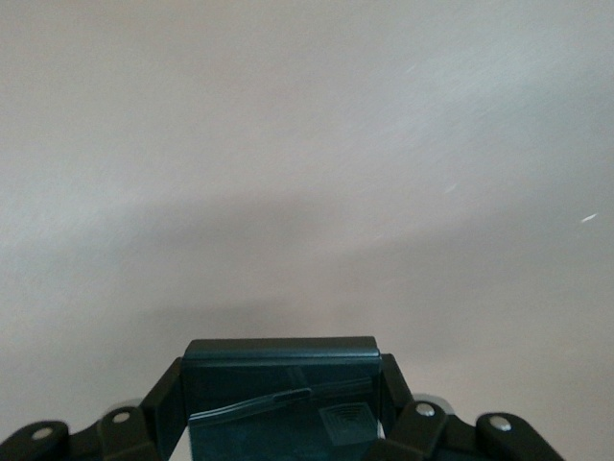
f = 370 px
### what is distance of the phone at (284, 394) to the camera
139 millimetres

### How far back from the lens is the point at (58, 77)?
238 millimetres

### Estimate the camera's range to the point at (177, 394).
131 millimetres

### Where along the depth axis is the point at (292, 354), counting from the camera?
140 millimetres

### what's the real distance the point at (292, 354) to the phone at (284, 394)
15 millimetres

